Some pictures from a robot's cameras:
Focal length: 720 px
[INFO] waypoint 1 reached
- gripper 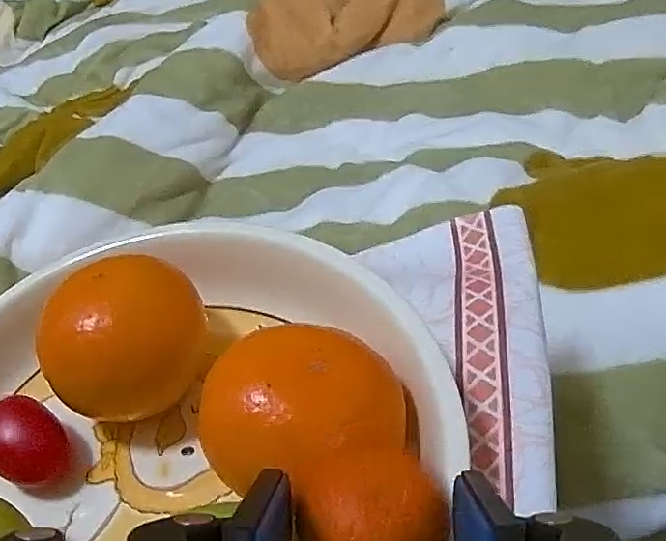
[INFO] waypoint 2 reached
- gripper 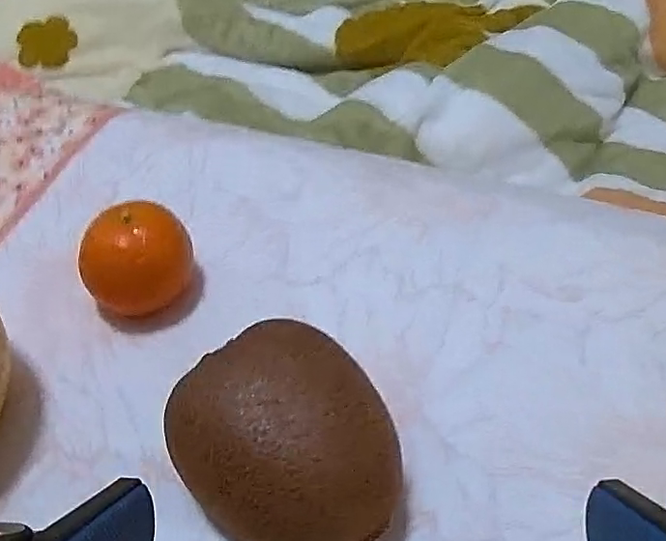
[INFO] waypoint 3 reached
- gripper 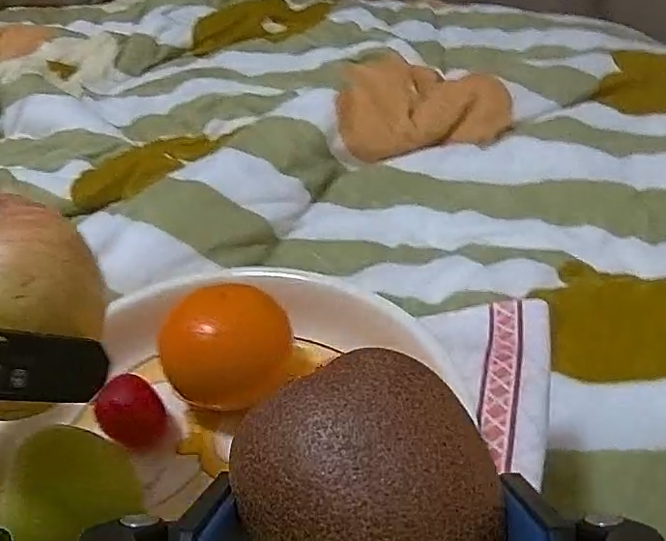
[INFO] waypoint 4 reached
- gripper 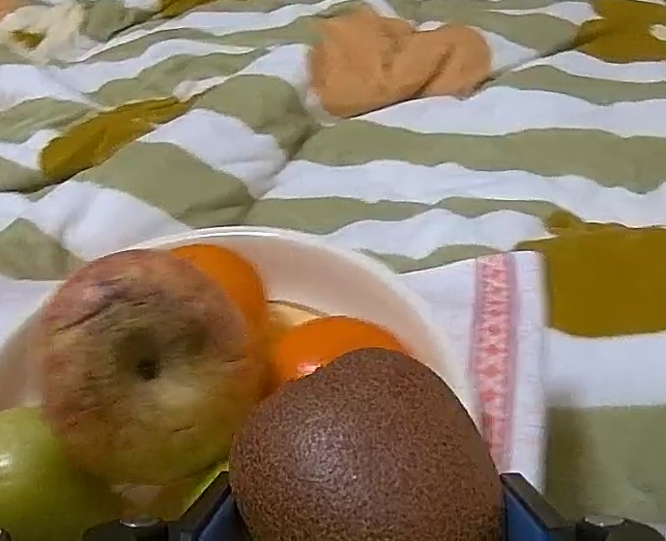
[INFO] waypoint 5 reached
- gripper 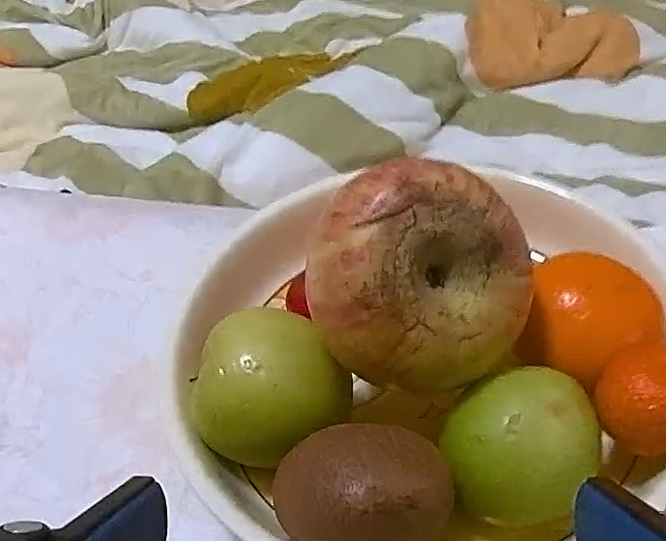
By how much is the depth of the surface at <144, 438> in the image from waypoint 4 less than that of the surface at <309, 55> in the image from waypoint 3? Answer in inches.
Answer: 33 inches.
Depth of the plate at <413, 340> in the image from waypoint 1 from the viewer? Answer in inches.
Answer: 8 inches.
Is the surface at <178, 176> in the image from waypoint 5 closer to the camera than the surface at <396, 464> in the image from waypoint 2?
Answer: No.
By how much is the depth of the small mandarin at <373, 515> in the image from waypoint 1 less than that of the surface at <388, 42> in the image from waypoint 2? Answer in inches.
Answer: 20 inches.
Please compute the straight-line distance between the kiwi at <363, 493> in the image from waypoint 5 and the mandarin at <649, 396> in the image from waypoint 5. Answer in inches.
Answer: 4 inches.
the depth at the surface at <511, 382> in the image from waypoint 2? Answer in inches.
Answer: 8 inches.
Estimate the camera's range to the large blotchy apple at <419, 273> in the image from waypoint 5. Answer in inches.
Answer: 8 inches.
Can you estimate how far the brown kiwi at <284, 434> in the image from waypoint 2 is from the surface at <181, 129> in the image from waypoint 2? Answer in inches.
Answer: 7 inches.
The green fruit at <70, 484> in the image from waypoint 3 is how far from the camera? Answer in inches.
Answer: 9 inches.
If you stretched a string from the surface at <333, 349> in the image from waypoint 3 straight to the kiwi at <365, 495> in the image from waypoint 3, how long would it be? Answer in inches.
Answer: 9 inches.
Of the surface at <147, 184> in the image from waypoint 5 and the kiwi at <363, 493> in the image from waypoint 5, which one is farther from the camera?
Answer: The surface at <147, 184> in the image from waypoint 5.
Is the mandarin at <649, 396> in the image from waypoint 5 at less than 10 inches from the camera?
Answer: Yes.
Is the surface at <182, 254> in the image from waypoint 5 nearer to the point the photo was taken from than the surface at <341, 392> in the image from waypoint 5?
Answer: No.
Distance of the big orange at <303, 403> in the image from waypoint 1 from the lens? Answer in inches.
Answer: 7 inches.
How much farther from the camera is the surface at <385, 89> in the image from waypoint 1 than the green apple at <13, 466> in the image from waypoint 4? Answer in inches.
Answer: 19 inches.
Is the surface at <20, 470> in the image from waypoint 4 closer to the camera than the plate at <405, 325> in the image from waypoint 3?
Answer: Yes.
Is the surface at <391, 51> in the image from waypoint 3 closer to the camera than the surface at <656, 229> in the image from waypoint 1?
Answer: No.
